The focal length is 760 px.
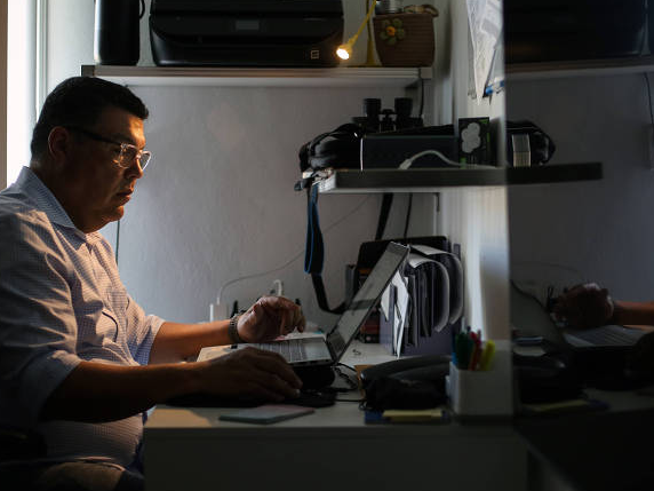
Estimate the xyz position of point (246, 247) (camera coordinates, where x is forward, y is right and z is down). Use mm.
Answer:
(2677, -282, 8)

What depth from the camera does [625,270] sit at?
0.96 m

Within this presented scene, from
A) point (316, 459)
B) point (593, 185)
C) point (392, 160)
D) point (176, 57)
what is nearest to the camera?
point (593, 185)

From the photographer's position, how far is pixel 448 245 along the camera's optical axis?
2.15m

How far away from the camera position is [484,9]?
147 centimetres

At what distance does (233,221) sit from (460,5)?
3.72 ft

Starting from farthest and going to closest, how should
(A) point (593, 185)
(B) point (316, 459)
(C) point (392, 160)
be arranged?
(C) point (392, 160) → (B) point (316, 459) → (A) point (593, 185)

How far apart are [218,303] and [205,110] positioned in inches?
26.8

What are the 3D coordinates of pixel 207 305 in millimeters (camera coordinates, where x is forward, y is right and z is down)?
(2674, -416, 207)

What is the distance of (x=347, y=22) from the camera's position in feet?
8.73

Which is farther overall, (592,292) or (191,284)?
(191,284)

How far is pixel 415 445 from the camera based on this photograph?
1.21m

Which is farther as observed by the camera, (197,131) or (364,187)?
(197,131)

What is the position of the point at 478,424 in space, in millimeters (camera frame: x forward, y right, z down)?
(1227, 247, 291)

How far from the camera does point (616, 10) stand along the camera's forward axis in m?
0.94

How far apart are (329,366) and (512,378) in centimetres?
42

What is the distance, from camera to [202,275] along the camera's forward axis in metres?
2.68

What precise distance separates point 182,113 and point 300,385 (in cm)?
151

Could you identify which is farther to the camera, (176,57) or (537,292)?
(176,57)

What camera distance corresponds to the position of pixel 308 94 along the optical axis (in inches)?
104

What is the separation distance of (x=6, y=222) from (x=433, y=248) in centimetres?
108

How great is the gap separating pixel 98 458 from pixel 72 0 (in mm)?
1783

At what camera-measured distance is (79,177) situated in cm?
174
